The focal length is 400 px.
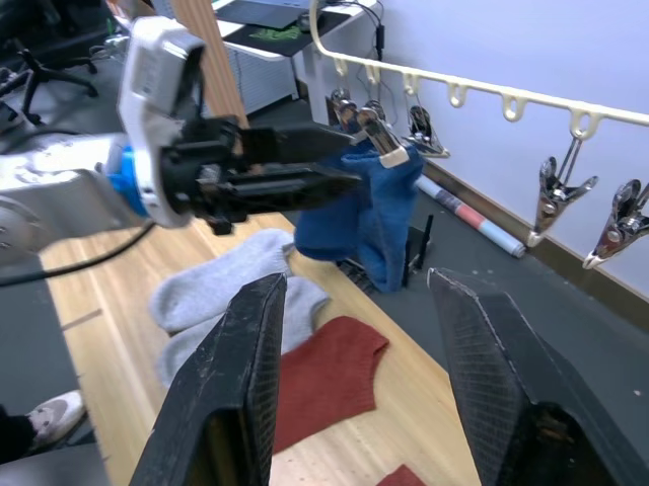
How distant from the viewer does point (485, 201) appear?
1205 millimetres

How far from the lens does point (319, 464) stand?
12.79 inches

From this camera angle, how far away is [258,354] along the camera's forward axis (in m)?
0.07

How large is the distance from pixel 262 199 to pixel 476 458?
0.570 ft

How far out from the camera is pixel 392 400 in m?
0.35

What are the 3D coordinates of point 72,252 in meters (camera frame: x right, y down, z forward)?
(-0.347, 0.019, 0.534)

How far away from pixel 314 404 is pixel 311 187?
22.0 centimetres

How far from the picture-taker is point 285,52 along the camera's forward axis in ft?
3.32

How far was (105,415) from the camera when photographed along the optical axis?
37.4cm

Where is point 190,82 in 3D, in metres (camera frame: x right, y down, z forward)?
(-0.076, -0.087, 0.218)

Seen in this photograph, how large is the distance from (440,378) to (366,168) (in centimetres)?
20.6

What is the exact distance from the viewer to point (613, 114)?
0.17 metres

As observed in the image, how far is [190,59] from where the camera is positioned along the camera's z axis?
0.21 meters

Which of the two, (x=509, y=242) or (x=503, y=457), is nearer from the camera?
(x=503, y=457)

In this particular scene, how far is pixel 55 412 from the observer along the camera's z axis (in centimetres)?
98.6

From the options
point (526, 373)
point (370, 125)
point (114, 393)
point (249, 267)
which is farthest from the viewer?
point (249, 267)

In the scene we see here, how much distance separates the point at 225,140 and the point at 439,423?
284 mm

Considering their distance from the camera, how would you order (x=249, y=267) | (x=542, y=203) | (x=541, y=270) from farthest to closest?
(x=541, y=270), (x=249, y=267), (x=542, y=203)

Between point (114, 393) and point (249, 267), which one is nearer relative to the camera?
point (114, 393)

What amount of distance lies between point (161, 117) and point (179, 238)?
0.33m

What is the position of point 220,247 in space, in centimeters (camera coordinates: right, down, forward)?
(-13.6, 1.1, 50.6)

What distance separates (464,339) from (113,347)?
44.1cm

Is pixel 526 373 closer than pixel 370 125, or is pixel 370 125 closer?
pixel 526 373
